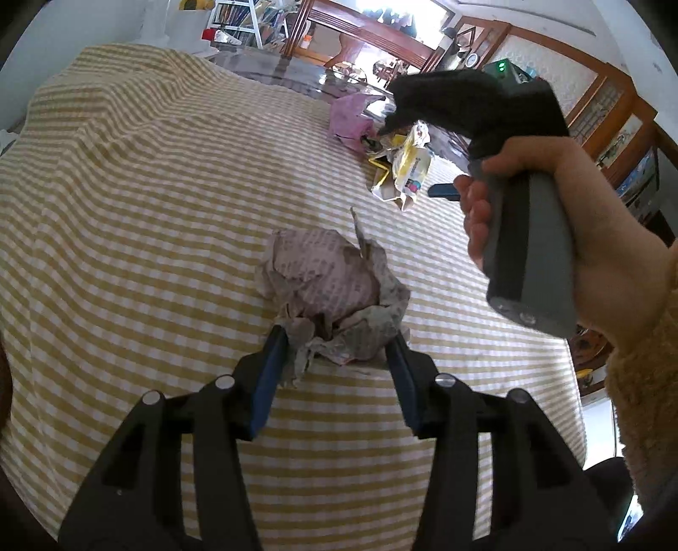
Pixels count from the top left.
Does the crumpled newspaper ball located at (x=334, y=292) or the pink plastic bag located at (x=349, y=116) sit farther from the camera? pink plastic bag
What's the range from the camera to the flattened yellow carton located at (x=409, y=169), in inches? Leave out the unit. 9.7
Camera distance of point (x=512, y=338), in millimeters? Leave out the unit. 214
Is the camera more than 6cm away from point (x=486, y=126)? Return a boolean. true
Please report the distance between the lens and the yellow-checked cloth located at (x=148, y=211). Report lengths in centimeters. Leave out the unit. 13.2
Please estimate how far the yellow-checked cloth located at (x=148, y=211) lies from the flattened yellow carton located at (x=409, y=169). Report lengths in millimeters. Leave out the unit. 234
